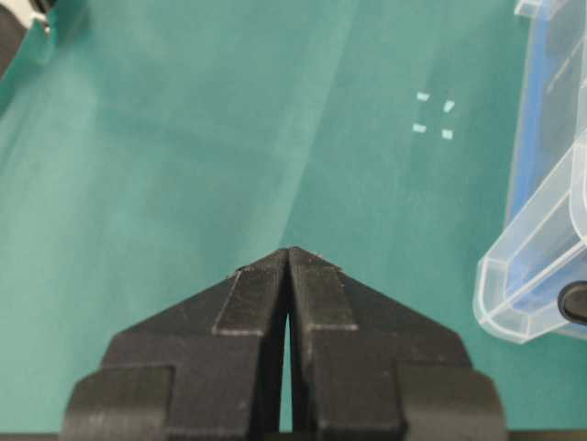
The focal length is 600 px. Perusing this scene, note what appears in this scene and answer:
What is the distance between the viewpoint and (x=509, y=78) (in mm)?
451

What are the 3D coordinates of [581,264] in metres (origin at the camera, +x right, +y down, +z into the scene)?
(0.128, 0.016, 0.262)

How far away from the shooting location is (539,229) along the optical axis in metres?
0.31

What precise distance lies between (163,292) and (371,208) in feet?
0.49

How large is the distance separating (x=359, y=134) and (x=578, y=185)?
8.19 inches

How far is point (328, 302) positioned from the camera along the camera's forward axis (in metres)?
0.10

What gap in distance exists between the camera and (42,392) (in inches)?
14.29

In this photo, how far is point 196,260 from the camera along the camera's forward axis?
39.5cm

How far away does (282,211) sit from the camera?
409 mm

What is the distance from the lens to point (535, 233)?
0.31m

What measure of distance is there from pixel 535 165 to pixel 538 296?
0.366ft

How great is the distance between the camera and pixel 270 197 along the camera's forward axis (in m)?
0.41

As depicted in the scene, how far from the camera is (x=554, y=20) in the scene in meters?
0.41

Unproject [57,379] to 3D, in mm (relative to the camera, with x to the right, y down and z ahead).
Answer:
(-143, 93, 366)

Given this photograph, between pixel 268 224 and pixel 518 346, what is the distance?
7.11 inches

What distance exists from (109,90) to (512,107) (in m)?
0.30

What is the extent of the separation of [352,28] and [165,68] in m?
0.15

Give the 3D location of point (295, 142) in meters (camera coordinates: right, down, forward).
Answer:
(0.004, -0.061, 0.428)

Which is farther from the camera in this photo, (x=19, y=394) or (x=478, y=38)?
(x=478, y=38)
